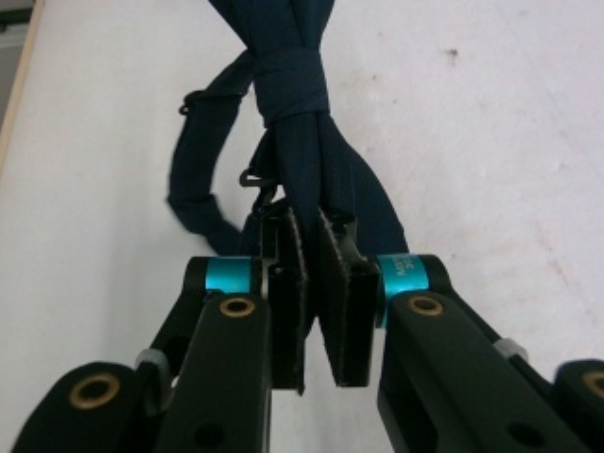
Between the point at column 291, row 323 and the point at column 563, row 259, the one lying at greater depth is the point at column 563, row 259.
Measured from the camera, the point at column 165, row 97 is 0.231 m away.
Looking at the point at column 395, row 97 and the point at column 414, row 274, the one further back is the point at column 395, row 97.
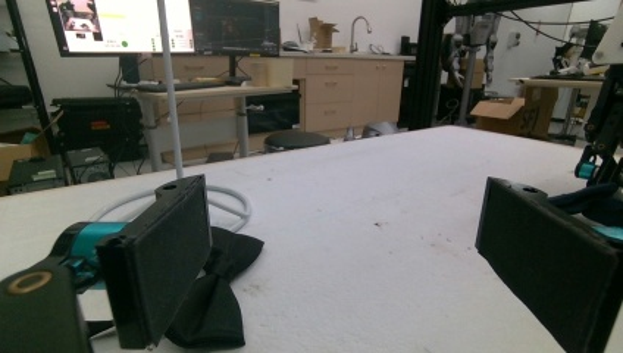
Between the point at column 437, row 71 and the point at column 510, row 38, the one lying at greater depth is the point at column 510, row 38.
Measured from the camera, the point at column 400, row 155 is 0.489 m away.
Looking at the point at column 196, row 318 and the point at column 8, row 186, the one further back is the point at column 8, row 186.
